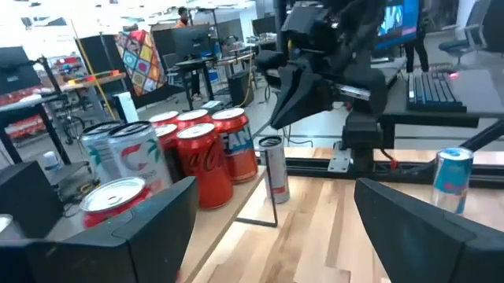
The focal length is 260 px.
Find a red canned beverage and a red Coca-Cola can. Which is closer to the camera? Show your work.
Red canned beverage: pixel (230, 118), depth ~ 41.4 cm
Red Coca-Cola can: pixel (198, 141), depth ~ 35.3 cm
Compare the depths: 35.3 < 41.4
Closer: red Coca-Cola can
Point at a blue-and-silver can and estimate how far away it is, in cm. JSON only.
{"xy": [453, 157], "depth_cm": 43.8}
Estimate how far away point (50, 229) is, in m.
2.121
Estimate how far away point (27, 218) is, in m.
1.911
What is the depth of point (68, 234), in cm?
203.9
